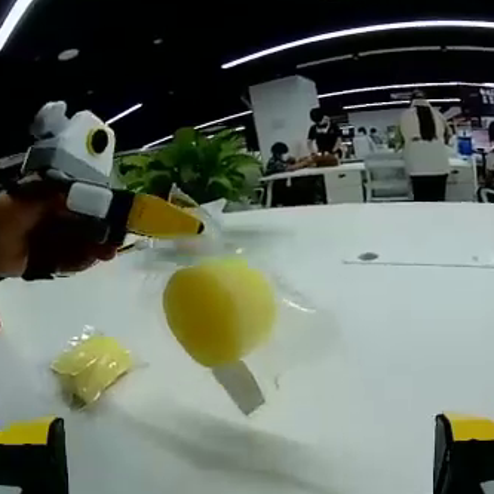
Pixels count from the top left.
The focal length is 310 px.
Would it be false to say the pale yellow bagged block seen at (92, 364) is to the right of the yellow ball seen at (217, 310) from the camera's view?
yes

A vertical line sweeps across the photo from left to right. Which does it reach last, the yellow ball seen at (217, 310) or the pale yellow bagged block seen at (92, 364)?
the yellow ball

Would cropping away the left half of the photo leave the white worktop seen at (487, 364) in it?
yes

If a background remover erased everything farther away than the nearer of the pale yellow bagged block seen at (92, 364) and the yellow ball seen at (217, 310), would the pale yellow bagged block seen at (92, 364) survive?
no

